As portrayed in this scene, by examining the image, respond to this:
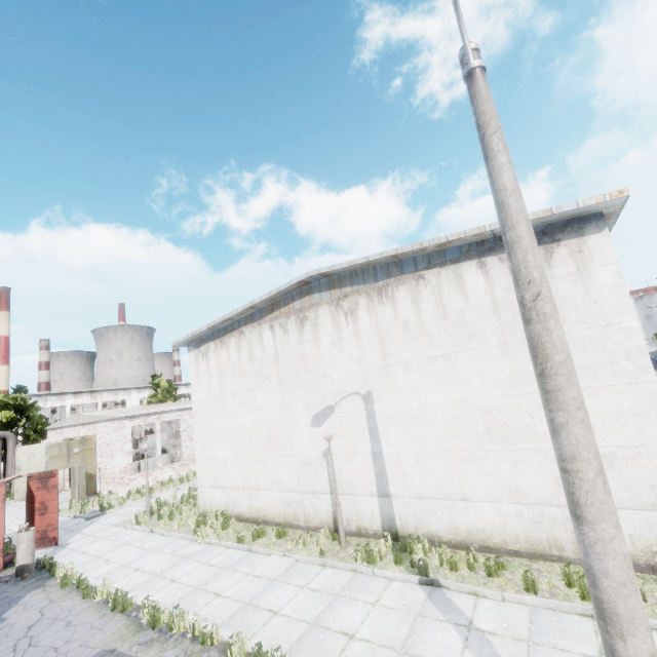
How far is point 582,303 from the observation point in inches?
311

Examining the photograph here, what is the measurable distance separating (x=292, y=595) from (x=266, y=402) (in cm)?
648

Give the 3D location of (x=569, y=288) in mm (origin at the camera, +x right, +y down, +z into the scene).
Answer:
(5914, -971, 8070)

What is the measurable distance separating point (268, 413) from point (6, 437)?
95.6ft

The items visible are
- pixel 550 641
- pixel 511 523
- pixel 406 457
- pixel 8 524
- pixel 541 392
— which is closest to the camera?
pixel 541 392

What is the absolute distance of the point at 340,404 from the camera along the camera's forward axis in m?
11.4

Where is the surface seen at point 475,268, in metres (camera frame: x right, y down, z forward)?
(4.16, -1.70, 9.28)

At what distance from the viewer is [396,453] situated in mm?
10133

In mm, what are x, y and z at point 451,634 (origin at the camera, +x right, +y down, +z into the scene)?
(2290, 5721, 6133)

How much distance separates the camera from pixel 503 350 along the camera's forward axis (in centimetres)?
875

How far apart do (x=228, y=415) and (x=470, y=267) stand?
37.0 ft

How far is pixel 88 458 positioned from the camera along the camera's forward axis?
75.5ft

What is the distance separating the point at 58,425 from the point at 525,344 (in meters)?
33.5

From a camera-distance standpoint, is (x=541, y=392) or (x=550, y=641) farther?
(x=550, y=641)

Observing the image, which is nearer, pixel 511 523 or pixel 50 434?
pixel 511 523

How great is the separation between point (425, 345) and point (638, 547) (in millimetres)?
6299

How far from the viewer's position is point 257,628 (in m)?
7.07

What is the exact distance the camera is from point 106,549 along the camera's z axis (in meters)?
12.7

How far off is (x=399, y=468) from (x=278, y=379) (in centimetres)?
556

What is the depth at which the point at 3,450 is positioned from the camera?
28109 mm

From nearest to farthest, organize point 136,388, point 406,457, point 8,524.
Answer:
point 406,457
point 8,524
point 136,388

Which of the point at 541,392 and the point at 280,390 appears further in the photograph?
the point at 280,390

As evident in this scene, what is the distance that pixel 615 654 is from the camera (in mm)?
3088
